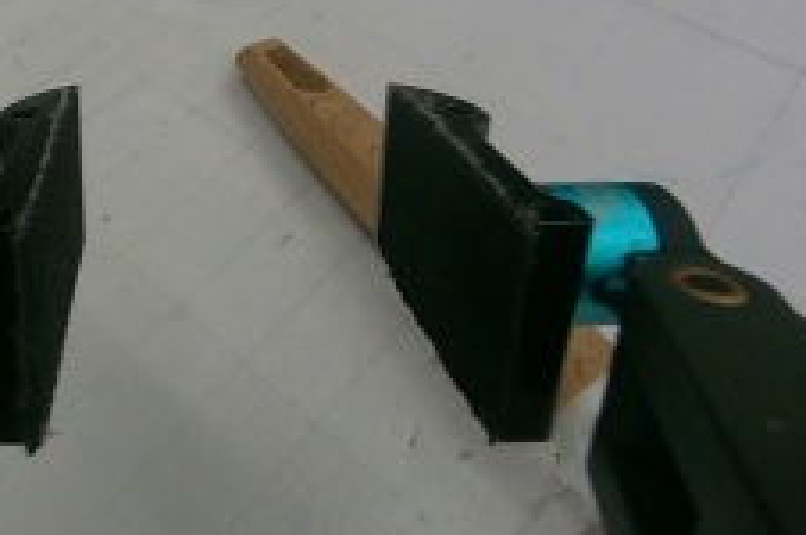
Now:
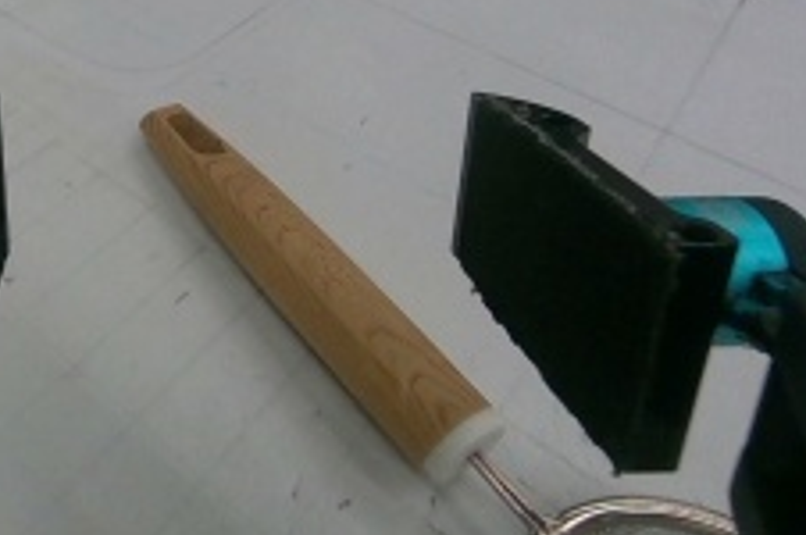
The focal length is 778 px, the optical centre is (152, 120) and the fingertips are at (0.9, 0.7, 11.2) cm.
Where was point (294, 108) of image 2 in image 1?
[395, 44]
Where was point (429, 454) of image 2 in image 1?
[563, 408]
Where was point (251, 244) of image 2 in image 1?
[359, 185]
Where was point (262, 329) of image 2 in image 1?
[371, 274]
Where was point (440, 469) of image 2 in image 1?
[569, 422]
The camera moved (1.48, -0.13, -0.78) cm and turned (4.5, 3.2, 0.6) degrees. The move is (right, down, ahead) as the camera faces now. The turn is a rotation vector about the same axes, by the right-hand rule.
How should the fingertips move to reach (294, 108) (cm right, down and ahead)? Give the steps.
In image 1: (395, 44)
Lens distortion: small
Without the rotation = (395, 44) rotated by (-4.5, -3.2, -0.6) degrees = (347, 104)
Shift in x = 347 − 294 = 53 px
Pixels from centre = 347 − 152 = 195 px
Depth = (focal length × move right − pixels from centre × move ahead) / shift = (778 × 1.48 − 195 × (-0.78)) / 53 = (1151.44 − (-152.1)) / 53 = 1303.54 / 53 = 24.6 cm
Right of the camera = (x − centre x) × depth / focal length = (294 − 152) × 24.6 / 778 = 4.5 cm
Down from the camera = (y − centre y) × depth / focal length = (108 − 120) × 24.6 / 778 = -0.4 cm
From the fingertips = (right, down, depth) − fingertips = (4.5, -0.4, 24.6) − (0.9, 0.7, 11.2) = (3.6, -1.1, 13.4) cm
Between the fingers? no
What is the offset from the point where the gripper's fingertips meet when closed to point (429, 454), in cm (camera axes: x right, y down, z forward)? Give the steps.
In image 1: (563, 408)
Lens distortion: small
Without the rotation = (563, 408) rotated by (-4.5, -3.2, -0.6) degrees = (524, 466)
Shift in x = 524 − 429 = 95 px
Pixels from centre = 524 − 152 = 372 px
Depth = (focal length × move right − pixels from centre × move ahead) / shift = (778 × 1.48 − 372 × (-0.78)) / 95 = (1151.44 − (-290.16)) / 95 = 1441.6 / 95 = 15.2 cm
Right of the camera = (x − centre x) × depth / focal length = (429 − 152) × 15.2 / 778 = 5.4 cm
Down from the camera = (y − centre y) × depth / focal length = (454 − 120) × 15.2 / 778 = 6.5 cm
From the fingertips = (right, down, depth) − fingertips = (5.4, 6.5, 15.2) − (0.9, 0.7, 11.2) = (4.5, 5.8, 4.0) cm
Between the fingers? no
